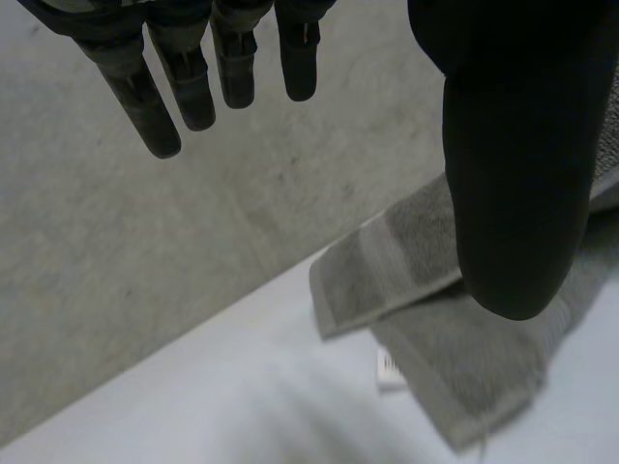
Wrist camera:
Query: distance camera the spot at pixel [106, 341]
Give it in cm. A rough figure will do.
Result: About 56 cm.
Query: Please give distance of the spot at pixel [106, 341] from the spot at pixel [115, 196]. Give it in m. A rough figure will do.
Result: It comes to 0.22 m.
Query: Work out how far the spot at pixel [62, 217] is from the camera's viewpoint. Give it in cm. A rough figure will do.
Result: About 54 cm.
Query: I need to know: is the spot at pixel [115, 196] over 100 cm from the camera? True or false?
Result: false
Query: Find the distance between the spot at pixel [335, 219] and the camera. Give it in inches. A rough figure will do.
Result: About 28 in.
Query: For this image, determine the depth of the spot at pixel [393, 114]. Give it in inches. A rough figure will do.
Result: Close to 31 in.
